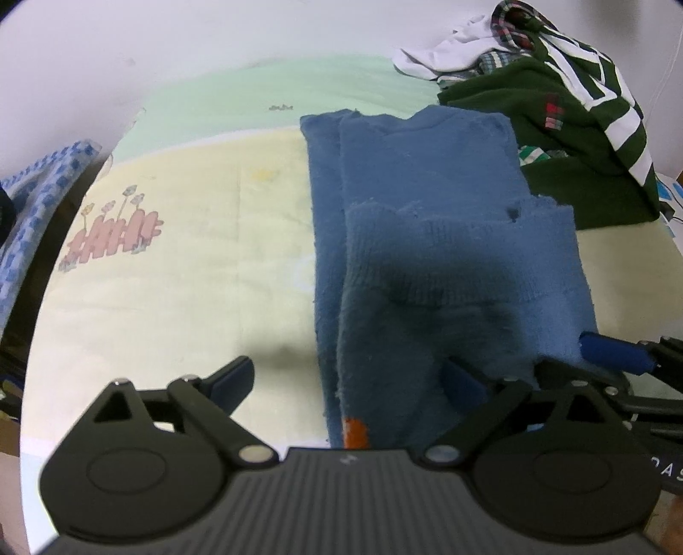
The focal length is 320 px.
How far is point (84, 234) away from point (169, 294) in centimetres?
15.0

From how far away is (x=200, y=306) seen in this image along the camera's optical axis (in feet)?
0.662

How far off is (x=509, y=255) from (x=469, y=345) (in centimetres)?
5.5

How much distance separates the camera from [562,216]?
0.531 feet

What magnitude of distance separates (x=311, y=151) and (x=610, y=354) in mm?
272

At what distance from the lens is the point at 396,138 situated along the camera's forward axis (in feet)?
0.948

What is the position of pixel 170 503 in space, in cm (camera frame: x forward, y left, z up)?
(3.8, 3.1, -3.8)

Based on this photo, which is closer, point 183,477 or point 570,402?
point 183,477

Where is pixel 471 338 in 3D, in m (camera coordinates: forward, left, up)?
(0.144, -0.057, -0.026)

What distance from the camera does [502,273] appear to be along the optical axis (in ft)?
0.506

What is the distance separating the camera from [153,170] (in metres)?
0.282

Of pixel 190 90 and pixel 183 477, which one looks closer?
pixel 183 477

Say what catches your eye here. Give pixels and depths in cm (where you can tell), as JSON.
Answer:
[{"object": "bedsheet", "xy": [192, 265], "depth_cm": 22.0}, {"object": "blue sweater", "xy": [431, 238]}]

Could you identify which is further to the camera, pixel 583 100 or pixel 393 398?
pixel 583 100

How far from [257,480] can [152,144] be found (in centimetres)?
40.4

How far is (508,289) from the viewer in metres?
0.153

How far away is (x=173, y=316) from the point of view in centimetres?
19.7

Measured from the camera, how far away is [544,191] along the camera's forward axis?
0.269m
